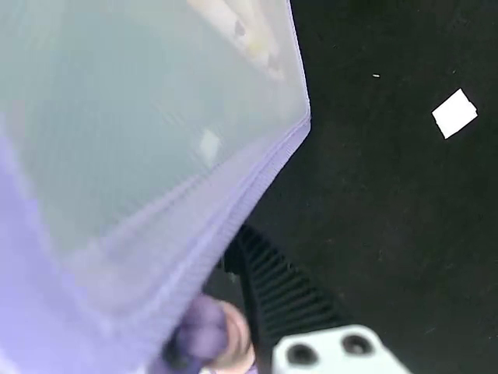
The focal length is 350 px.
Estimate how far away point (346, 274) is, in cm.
26.3
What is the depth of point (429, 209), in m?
0.249
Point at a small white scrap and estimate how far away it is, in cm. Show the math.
Pixel: (455, 113)
Endpoints: (443, 102), (463, 127)
Size in the image = sqrt((463 - 443)**2 + (127 - 102)**2) = 32 px
Real size ~ 2.2 cm
Depth = focal length * real size / size in the image = 350 * 2.2 / 32 = 24.1 cm
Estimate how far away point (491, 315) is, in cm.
27.2
